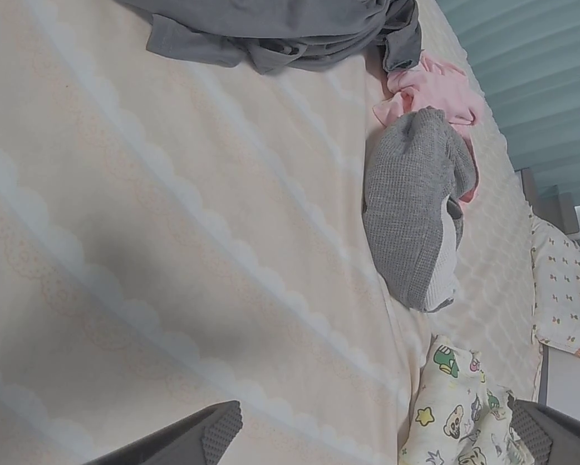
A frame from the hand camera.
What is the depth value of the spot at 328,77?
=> approximately 31.5 centimetres
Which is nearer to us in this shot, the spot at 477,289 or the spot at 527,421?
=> the spot at 527,421
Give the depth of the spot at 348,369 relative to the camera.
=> approximately 24.0 centimetres
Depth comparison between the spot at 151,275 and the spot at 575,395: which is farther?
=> the spot at 575,395
